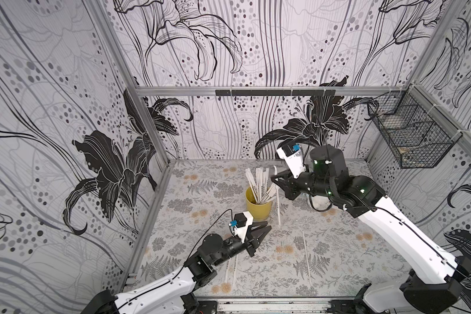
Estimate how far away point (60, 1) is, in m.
0.598
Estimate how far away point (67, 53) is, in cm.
61.9
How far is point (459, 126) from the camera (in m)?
0.703
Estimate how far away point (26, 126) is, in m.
0.510
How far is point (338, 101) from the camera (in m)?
1.013
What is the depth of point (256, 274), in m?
0.845
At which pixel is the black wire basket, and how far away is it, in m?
(415, 129), 0.911 m
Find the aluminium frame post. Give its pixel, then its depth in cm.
(97, 9), 70.1 cm
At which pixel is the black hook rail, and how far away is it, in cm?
(217, 92), 92.1 cm
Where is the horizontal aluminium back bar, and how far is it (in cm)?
(270, 91), 95.1 cm
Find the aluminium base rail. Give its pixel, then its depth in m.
(228, 312), 0.765 m
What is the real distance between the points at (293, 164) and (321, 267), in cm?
52.0
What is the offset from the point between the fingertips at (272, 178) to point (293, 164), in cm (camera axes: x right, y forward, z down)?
4.6, -9.8, -3.6
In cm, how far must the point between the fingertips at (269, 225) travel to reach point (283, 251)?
26.2
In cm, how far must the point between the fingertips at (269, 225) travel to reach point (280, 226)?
28.6
